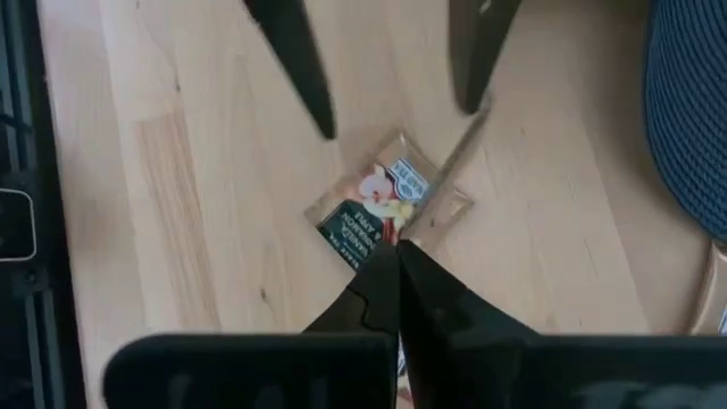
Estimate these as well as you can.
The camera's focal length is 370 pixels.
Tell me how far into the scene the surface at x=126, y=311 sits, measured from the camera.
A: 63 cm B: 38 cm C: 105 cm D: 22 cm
D
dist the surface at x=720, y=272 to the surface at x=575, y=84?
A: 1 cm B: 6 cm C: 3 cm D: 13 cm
D
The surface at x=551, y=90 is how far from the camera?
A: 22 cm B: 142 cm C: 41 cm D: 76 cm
A
